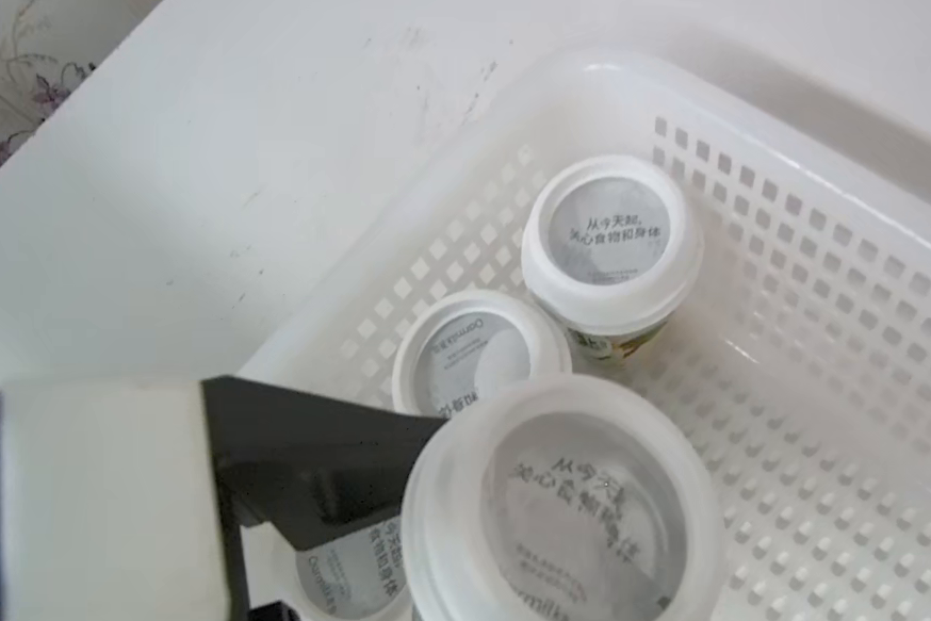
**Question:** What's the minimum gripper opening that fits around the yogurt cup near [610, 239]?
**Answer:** Approximately 70 millimetres.

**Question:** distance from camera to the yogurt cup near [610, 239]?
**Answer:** Approximately 285 millimetres.

